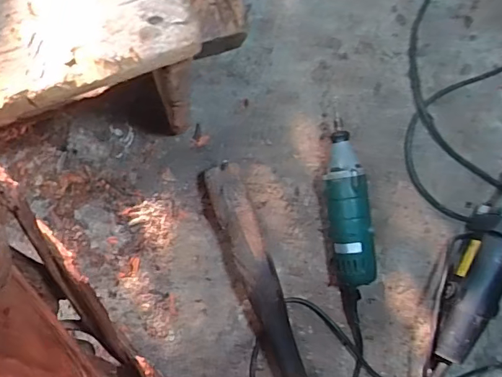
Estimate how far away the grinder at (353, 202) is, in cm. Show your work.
Edge pixels: (337, 115), (357, 287)
True span ≈ 22.1 cm
Span in the image = √((357 − 337)² + (287 − 115)²) = 173 px
Focal length ≈ 460 px
Depth = focal length × true span ÷ span in the image = 460 × 22.1 ÷ 173 = 58.8 cm
